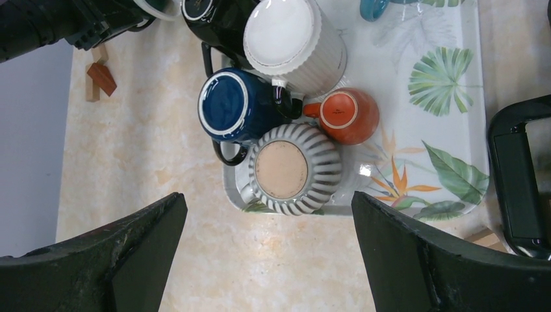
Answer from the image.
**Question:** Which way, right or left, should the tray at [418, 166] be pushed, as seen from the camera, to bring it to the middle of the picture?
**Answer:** Left.

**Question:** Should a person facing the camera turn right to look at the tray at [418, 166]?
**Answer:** No.

